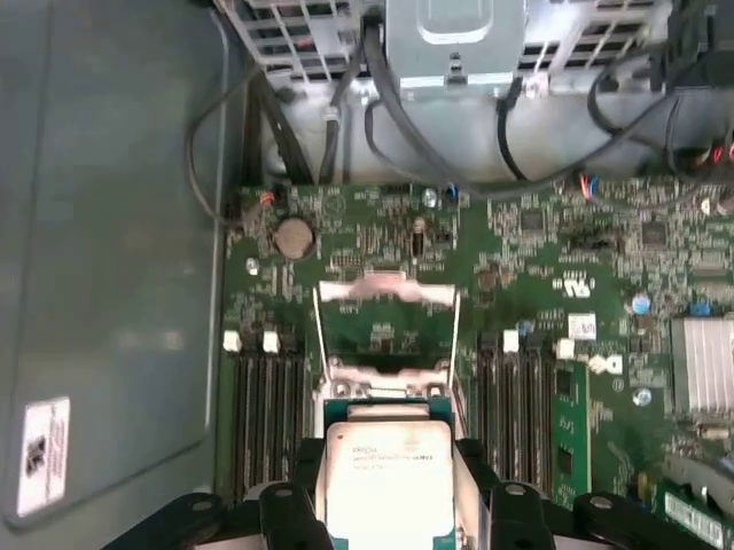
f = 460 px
Tell me the distance between the camera and the cpu cover at (x=383, y=283). about 0.23 m
To pick up the coin battery at (x=295, y=237), how wide is it across? about 0.02 m
Need depth of the green board at (x=539, y=264) from the camera. about 0.23 m
The coin battery at (x=295, y=237) is how far from the camera? about 0.24 m
